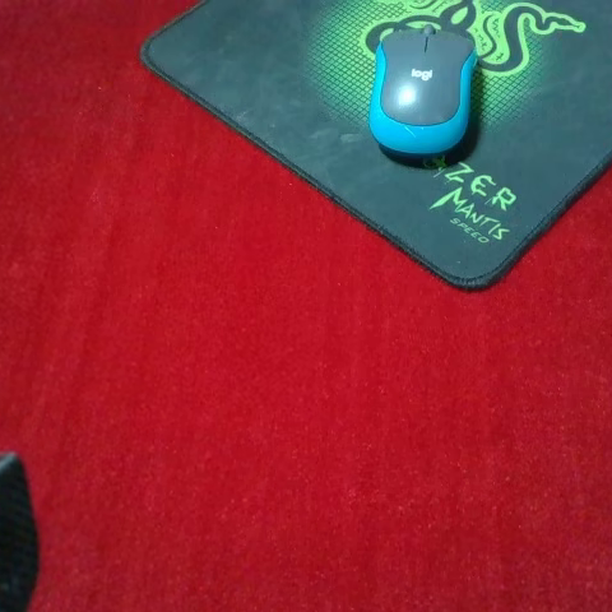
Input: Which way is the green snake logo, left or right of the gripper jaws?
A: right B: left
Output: A: right
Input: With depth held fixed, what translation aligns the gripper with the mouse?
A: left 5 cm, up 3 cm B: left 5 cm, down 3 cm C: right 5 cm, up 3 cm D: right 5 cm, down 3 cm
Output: C: right 5 cm, up 3 cm
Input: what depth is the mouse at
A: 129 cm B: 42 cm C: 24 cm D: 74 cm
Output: B: 42 cm
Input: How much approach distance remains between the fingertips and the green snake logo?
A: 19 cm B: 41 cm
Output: B: 41 cm
